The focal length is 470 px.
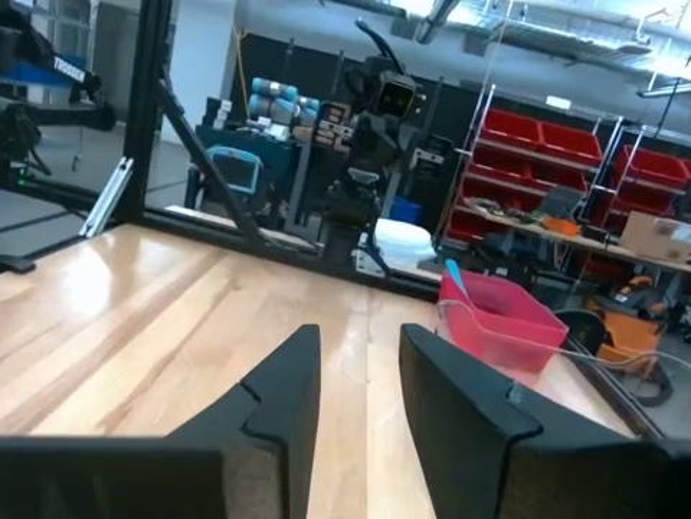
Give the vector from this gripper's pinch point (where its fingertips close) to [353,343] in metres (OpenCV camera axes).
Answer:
(0.006, 0.082, 0.448)

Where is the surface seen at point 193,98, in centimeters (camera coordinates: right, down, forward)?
(-151.9, -160.1, 453.4)

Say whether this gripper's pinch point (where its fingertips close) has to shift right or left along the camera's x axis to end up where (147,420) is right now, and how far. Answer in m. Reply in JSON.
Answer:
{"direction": "left", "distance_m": 0.153}

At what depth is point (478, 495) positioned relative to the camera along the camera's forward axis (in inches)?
2.66

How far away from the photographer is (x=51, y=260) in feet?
1.808

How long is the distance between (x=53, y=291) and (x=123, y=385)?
0.604ft

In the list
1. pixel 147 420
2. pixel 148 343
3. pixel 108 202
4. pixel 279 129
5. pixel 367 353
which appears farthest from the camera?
pixel 279 129

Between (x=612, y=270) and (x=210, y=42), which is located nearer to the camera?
(x=612, y=270)

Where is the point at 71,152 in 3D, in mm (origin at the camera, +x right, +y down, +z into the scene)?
(-2583, -1011, 4182)

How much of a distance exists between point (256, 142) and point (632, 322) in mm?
2435

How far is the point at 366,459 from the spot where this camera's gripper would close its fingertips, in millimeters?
295

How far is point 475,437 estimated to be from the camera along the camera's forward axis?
0.068m

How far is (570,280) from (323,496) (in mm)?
2966

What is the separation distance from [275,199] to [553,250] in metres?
1.950

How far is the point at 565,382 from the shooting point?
0.613 meters

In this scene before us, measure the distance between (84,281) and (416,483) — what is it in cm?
41.7

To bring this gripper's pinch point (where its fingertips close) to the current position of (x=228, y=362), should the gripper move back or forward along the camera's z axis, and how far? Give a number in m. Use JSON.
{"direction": "forward", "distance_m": 0.337}

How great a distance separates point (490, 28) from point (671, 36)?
158.0cm

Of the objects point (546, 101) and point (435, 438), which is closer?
point (435, 438)

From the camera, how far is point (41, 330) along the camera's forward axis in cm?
40.7

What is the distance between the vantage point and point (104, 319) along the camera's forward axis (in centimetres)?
45.6

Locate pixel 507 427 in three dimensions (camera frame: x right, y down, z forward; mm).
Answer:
(21, 22, 62)

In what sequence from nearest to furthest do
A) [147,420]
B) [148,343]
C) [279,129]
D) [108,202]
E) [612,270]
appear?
[147,420] < [148,343] < [108,202] < [279,129] < [612,270]

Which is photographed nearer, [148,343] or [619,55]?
[148,343]

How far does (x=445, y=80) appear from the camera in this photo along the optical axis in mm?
4577

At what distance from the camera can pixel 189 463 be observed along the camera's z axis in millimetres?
34

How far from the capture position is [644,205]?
14.281 ft
